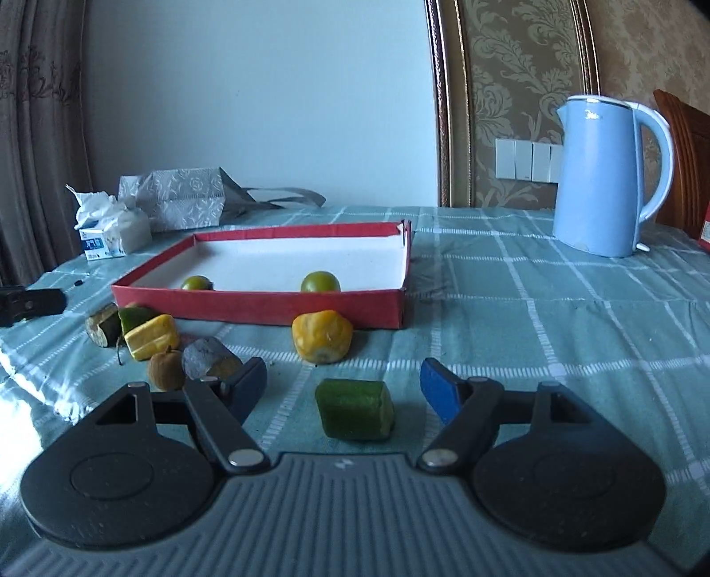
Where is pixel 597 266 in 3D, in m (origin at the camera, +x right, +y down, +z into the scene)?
(0.327, -0.020, 0.331)

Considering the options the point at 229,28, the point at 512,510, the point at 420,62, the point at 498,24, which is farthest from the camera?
the point at 229,28

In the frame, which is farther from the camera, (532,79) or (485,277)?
(532,79)

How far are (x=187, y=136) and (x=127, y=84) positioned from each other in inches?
14.53

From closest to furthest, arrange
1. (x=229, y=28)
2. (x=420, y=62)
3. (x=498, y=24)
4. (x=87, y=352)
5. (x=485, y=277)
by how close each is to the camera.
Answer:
(x=87, y=352)
(x=485, y=277)
(x=498, y=24)
(x=420, y=62)
(x=229, y=28)

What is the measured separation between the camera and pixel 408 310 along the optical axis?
281 mm

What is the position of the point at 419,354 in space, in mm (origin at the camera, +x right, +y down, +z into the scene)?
(54, 51, 225)

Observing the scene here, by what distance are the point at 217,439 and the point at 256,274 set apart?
325mm

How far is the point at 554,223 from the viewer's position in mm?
441

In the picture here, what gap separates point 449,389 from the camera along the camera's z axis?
0.099 meters

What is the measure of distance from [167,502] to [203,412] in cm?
3.3

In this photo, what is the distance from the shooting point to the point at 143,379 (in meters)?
0.214

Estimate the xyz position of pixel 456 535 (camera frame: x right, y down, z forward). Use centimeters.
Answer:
(1.7, 3.8, 3.6)

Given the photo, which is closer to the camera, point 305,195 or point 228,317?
point 228,317

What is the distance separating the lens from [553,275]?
319 millimetres

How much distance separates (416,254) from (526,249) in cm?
15.6

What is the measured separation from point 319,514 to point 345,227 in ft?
1.285

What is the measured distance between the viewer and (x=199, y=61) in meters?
0.740

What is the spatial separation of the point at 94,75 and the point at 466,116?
130.2 centimetres

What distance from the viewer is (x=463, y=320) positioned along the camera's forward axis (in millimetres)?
261

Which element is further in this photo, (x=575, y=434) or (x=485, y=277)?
(x=485, y=277)

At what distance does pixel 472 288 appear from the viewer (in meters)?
0.310

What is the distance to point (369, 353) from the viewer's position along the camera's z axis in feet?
0.763
